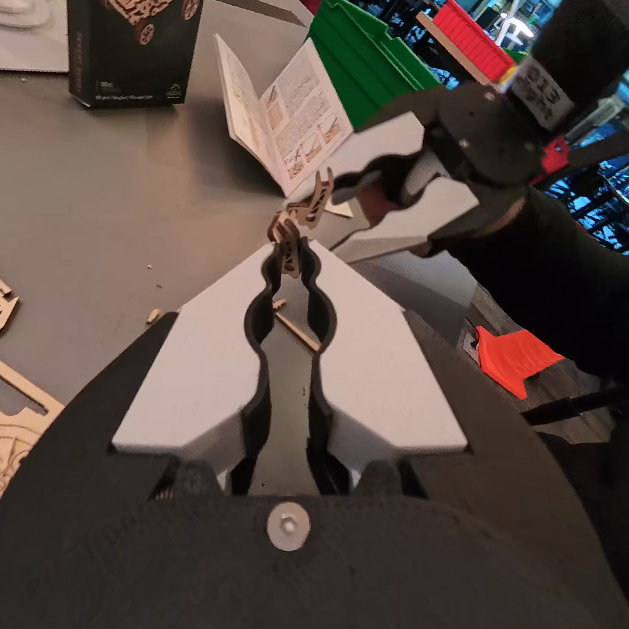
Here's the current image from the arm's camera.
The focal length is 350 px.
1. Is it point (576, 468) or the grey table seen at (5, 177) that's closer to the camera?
the grey table seen at (5, 177)
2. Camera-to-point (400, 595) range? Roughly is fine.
48 mm
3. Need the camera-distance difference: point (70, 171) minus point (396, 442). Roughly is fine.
140 mm
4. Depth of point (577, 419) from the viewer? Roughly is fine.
2265 mm
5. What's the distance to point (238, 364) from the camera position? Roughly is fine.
79 mm
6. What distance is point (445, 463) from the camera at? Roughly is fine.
65 mm
